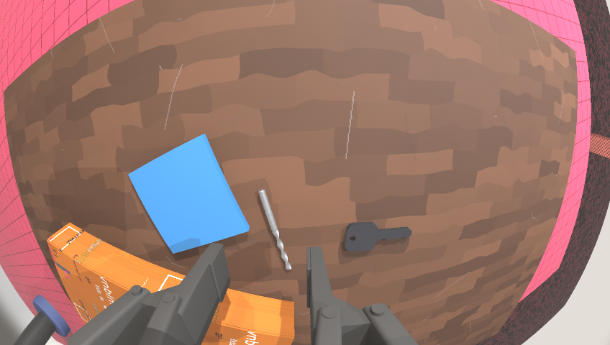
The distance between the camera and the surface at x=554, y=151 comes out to 5.0 inches.
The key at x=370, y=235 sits 5.1 inches from the camera.
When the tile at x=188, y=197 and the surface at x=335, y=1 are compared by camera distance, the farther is the tile at x=188, y=197.
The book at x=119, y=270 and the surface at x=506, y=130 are 11.3 inches apart.
